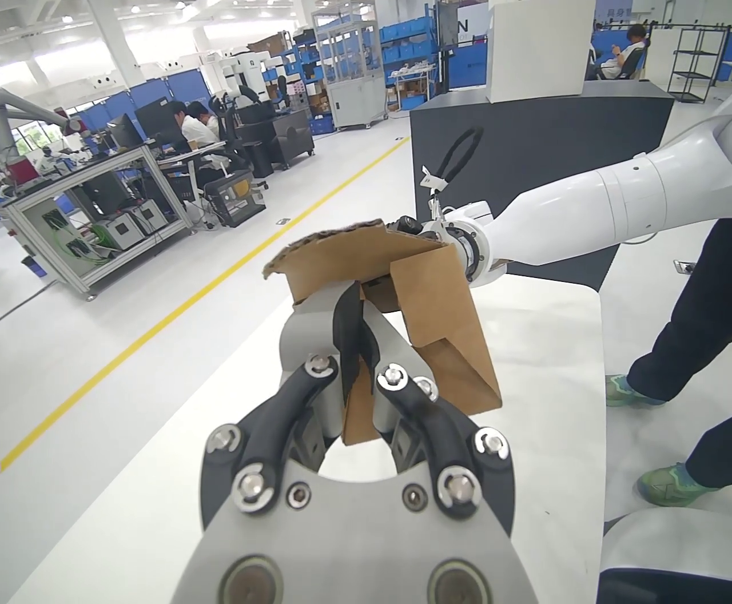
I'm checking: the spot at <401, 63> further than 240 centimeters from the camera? yes
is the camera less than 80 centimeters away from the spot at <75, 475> no
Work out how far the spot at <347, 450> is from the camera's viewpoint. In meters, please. 0.370 meters
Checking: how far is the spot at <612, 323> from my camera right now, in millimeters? 1194 millimeters
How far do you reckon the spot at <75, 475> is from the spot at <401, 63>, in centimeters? 793.2 centimeters
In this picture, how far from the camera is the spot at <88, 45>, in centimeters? 427.4 centimeters
